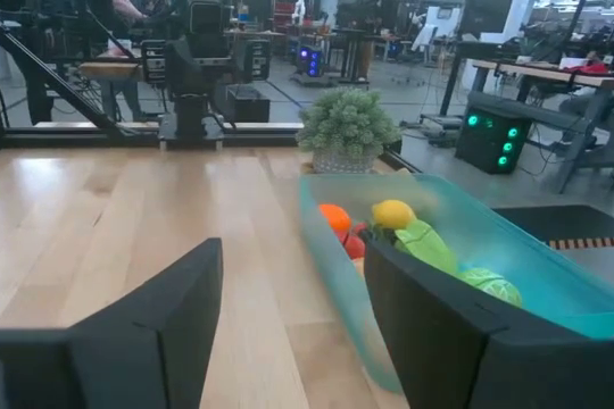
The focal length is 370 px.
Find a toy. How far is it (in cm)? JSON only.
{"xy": [393, 215], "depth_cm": 43.9}
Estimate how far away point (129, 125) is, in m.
0.795
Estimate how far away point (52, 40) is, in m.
1.918
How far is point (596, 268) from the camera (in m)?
2.050
